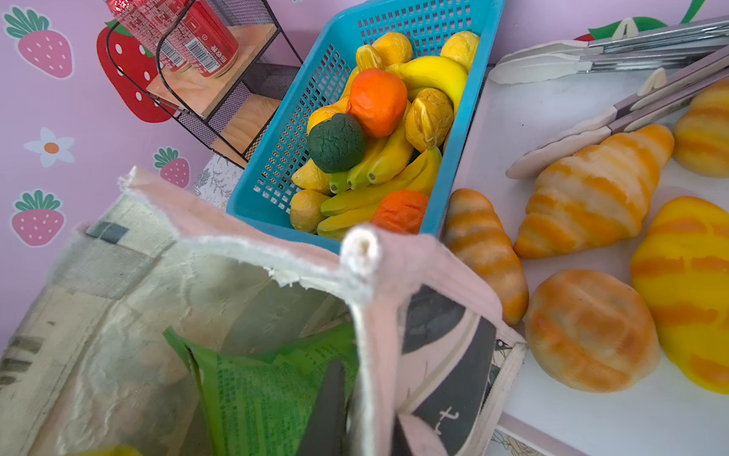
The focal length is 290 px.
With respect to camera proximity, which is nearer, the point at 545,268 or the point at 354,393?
the point at 354,393

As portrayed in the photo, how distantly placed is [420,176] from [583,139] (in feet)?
0.493

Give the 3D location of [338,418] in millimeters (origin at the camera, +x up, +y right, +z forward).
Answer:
(-42, -6, 71)

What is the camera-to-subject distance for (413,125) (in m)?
0.323

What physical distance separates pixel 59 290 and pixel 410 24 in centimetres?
45.2

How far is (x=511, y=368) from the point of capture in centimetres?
24.8

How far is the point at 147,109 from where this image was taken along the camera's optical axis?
57.8cm

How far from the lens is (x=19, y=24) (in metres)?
0.423

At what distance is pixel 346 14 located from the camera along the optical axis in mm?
427

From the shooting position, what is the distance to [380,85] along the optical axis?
326 mm

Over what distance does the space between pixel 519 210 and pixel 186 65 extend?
1.695ft

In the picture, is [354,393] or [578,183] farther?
[578,183]

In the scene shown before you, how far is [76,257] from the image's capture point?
0.512ft

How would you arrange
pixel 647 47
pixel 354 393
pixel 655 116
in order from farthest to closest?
pixel 647 47
pixel 655 116
pixel 354 393

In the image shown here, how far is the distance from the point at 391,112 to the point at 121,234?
0.272 m

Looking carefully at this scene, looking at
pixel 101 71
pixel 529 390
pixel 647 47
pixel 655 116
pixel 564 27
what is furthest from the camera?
pixel 101 71

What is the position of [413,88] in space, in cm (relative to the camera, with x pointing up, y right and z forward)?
(17.1, 6.4, 37.3)

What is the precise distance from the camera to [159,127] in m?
0.606

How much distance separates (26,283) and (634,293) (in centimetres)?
86.5

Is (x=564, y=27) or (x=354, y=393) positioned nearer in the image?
(x=354, y=393)

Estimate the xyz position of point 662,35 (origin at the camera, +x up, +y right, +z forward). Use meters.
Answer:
(0.172, 0.283, 0.278)

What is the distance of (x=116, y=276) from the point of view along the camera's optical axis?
0.164 meters

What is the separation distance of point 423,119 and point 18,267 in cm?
73.4
